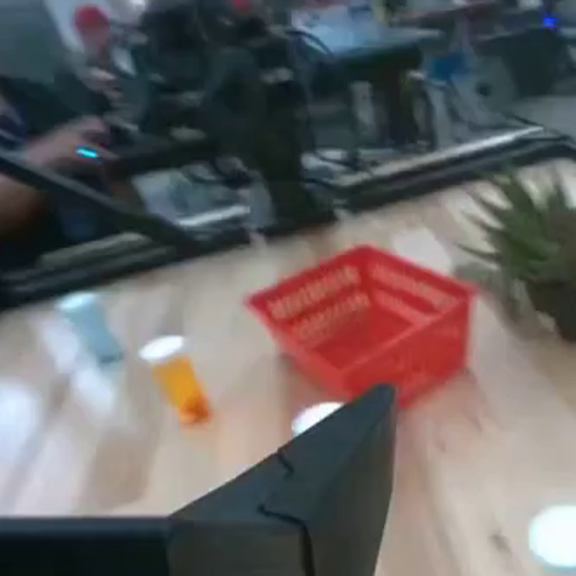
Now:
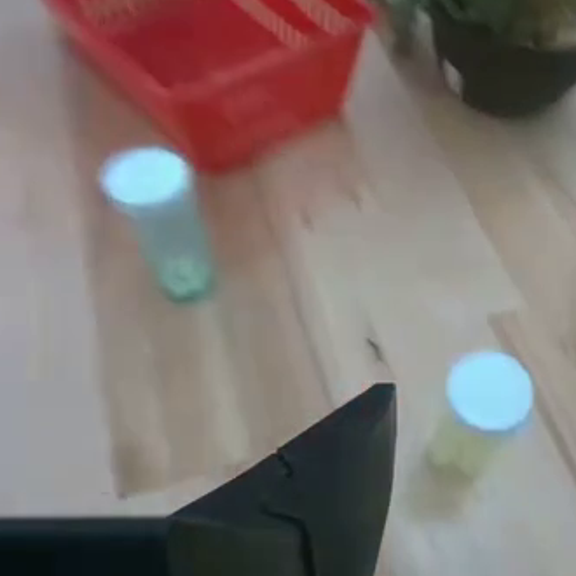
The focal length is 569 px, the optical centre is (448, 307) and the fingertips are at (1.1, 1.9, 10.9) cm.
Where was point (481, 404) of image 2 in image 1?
[558, 546]
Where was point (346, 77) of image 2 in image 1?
[464, 339]
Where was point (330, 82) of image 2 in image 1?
[450, 344]
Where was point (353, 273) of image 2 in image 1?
[479, 483]
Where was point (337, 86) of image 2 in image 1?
[458, 346]
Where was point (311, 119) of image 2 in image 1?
[443, 374]
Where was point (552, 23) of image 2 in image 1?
out of view
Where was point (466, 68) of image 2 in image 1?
[556, 314]
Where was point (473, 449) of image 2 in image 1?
out of view
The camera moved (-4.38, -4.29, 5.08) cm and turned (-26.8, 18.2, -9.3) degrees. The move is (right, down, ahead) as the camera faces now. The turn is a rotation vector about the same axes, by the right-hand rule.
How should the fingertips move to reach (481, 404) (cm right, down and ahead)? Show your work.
Match in image 1: (558, 546)
Lens distortion: small
Without the rotation = (558, 546) rotated by (26.8, -18.2, 9.3) degrees = (356, 265)
Parallax in y = 265 - 404 = -139 px
Pixels from centre = 265 - 307 = -42 px
Depth = (focal length * move down - pixels from centre * move ahead) / parallax = (569 * (-4.29) - (-42) * 5.08) / (-139) = (-2441.01 - (-213.36)) / (-139) = -2227.65 / (-139) = 16.0 cm
Right of the camera = (x - centre x) * depth / focal length = (481 - 448) * 16.0 / 569 = 0.9 cm
Down from the camera = (y - centre y) * depth / focal length = (404 - 307) * 16.0 / 569 = 2.7 cm
From the fingertips = (right, down, depth) - fingertips = (0.9, 2.7, 16.0) - (1.1, 1.9, 10.9) = (-0.2, 0.8, 5.1) cm
Between the fingers? no
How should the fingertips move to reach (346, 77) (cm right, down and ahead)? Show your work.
Match in image 1: (464, 339)
Lens distortion: small
Without the rotation = (464, 339) rotated by (26.8, -18.2, 9.3) degrees = (287, 38)
Parallax in x = 287 - 346 = -59 px
Pixels from centre = 287 - 448 = -161 px
Depth = (focal length * move right - pixels from centre * move ahead) / parallax = (569 * (-4.38) - (-161) * 5.08) / (-59) = (-2492.22 - (-817.88)) / (-59) = -1674.34 / (-59) = 28.4 cm
Right of the camera = (x - centre x) * depth / focal length = (346 - 448) * 28.4 / 569 = -5.1 cm
Down from the camera = (y - centre y) * depth / focal length = (77 - 307) * 28.4 / 569 = -11.5 cm
From the fingertips = (right, down, depth) - fingertips = (-5.1, -11.5, 28.4) - (1.1, 1.9, 10.9) = (-6.2, -13.4, 17.5) cm
Between the fingers? no
